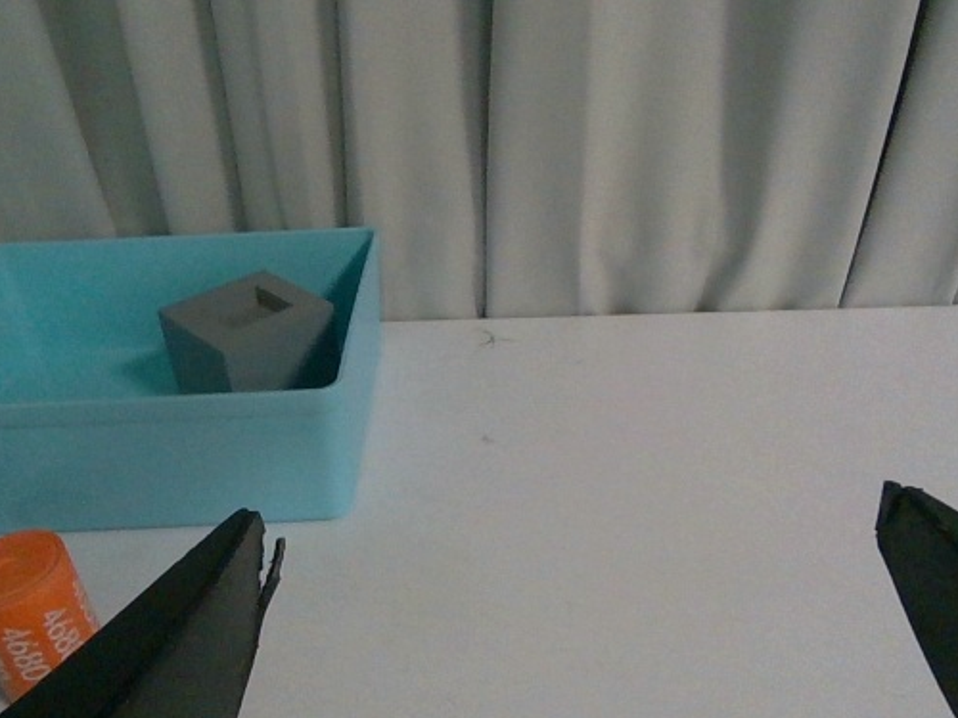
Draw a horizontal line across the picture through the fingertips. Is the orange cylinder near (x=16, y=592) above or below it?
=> Below
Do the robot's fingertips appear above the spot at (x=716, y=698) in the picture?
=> Yes
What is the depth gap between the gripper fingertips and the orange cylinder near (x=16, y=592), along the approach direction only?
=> 154 mm
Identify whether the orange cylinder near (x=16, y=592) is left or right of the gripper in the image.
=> Left
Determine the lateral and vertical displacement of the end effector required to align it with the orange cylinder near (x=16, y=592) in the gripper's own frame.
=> 210 mm to the left, then 188 mm down
